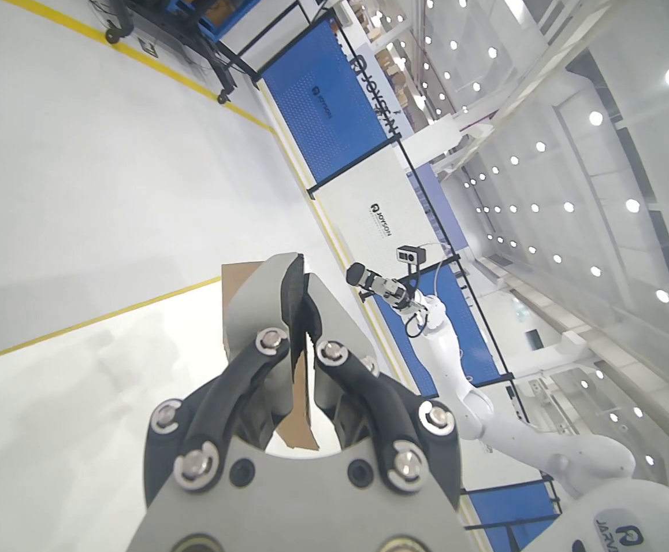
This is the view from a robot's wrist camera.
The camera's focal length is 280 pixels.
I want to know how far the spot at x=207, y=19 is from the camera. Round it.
approximately 2.2m
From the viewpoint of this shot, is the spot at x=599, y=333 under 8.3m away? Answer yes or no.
yes
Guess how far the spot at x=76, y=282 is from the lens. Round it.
approximately 0.8m
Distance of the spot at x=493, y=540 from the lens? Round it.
approximately 2.9m
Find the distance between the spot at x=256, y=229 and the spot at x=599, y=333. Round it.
approximately 6.3m
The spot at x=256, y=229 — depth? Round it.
approximately 1.9m
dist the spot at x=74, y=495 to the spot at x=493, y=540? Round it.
approximately 4.3m
